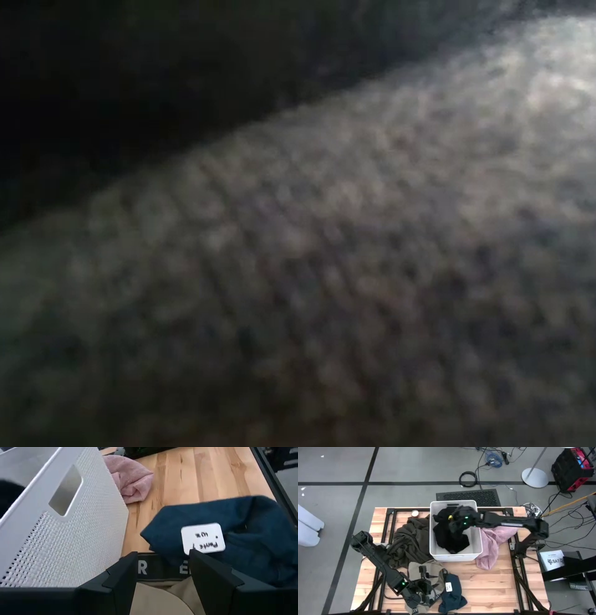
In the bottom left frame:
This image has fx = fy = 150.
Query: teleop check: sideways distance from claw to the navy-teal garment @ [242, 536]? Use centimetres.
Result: That's 9.9 cm right.
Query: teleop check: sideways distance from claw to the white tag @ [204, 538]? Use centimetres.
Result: That's 5.8 cm right.
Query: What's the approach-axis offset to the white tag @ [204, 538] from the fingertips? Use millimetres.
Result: Estimated 82 mm.
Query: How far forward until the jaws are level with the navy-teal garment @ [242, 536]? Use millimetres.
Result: Around 70 mm to go.
